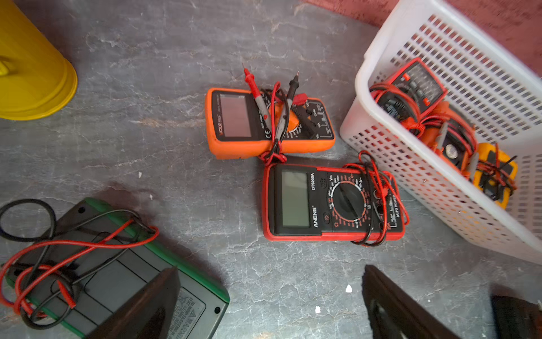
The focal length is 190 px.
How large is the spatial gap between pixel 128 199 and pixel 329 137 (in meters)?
0.255

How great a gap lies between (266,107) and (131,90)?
7.06 inches

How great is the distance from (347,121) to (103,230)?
0.979 feet

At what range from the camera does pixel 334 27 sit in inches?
14.89

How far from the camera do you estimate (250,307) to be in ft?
0.700

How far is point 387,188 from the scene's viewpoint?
0.799 feet

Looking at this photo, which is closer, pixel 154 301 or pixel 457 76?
pixel 154 301

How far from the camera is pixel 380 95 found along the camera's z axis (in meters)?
0.249

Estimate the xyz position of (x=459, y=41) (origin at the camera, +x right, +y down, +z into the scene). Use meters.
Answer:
(0.301, -0.188, 0.300)

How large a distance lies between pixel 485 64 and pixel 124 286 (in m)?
0.549

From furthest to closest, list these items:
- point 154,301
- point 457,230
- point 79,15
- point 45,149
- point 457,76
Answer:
point 457,76 → point 457,230 → point 79,15 → point 45,149 → point 154,301

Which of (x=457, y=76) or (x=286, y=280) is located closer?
(x=286, y=280)

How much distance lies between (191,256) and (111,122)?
181 mm

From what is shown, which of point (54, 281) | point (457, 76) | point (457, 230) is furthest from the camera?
point (457, 76)

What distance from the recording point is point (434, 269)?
11.05 inches

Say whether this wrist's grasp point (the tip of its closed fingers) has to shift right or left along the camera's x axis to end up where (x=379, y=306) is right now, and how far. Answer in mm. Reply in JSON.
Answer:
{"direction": "right", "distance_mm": 48}

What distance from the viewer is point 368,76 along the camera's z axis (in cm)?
20.7

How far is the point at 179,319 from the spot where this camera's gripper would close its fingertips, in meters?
0.135

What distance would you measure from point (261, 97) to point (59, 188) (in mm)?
238

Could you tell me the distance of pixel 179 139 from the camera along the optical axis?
24.6cm

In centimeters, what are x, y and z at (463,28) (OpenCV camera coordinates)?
(29.8, -20.0, 29.0)

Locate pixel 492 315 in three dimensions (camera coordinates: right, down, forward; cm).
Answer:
(33.2, 20.5, 28.2)

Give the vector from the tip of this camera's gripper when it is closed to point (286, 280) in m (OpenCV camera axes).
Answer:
(0.021, 0.076, 0.134)

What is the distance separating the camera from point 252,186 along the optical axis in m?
0.252

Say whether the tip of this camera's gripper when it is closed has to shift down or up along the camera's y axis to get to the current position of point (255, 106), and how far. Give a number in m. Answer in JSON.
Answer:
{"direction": "up", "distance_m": 0.122}

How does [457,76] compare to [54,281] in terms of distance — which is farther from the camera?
[457,76]

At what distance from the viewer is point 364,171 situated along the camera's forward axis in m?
0.255
